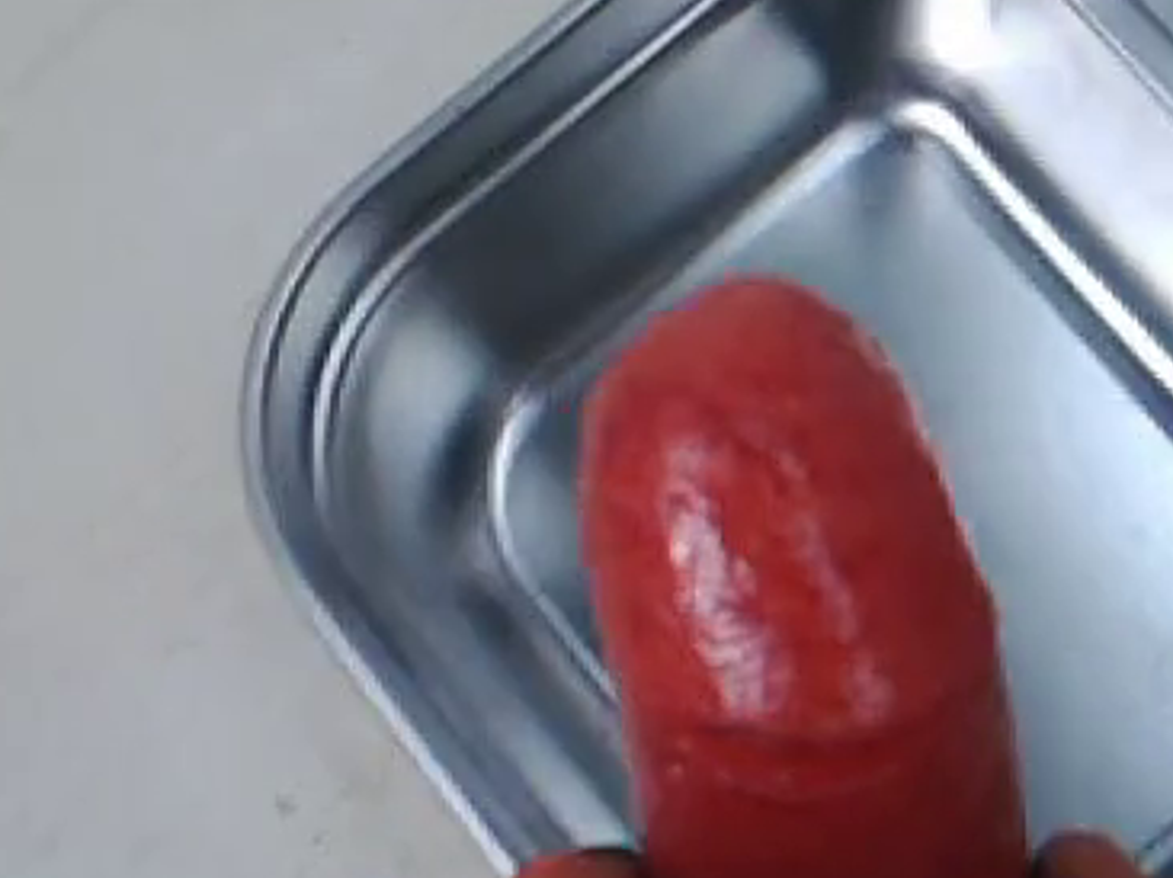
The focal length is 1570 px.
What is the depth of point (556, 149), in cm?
21.3
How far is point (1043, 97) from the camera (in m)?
0.243
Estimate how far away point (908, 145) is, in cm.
25.7
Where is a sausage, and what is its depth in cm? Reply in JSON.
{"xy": [786, 588], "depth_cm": 9.5}
